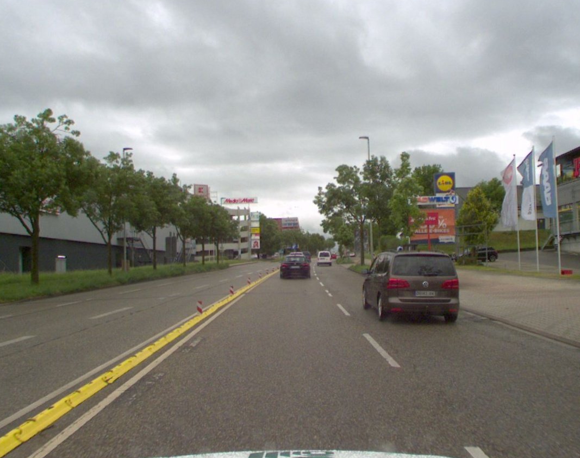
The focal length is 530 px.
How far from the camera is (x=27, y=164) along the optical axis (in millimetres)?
27266

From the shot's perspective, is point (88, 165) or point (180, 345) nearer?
point (180, 345)

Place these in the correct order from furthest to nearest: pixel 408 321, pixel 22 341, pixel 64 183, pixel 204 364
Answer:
pixel 64 183 > pixel 408 321 > pixel 22 341 > pixel 204 364

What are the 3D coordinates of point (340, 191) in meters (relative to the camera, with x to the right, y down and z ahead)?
(4.10, -2.99, 43.78)

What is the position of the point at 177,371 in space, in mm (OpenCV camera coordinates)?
(-1466, 1836, 6739)

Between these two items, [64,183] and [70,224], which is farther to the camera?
[70,224]

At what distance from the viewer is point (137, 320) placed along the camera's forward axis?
1259cm

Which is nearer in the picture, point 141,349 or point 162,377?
point 162,377

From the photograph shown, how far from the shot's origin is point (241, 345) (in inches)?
338

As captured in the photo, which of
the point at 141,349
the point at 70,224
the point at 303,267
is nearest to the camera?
the point at 141,349

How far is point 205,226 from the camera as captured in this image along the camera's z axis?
6410 centimetres

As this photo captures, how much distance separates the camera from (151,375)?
21.6 ft

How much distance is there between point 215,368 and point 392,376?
2.26 metres

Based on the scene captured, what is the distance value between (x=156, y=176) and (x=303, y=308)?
34.9m

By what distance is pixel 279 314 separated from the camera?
1295 centimetres

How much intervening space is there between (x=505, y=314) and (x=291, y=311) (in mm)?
5203

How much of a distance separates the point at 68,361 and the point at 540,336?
787 centimetres

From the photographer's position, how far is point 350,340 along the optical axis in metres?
8.97

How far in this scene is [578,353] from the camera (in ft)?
25.3

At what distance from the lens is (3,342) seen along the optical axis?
9.86 meters

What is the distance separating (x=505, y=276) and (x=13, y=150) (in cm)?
2443

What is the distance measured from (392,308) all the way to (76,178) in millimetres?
21523

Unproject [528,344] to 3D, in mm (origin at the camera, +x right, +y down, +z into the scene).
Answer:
(3858, 1855, 8556)
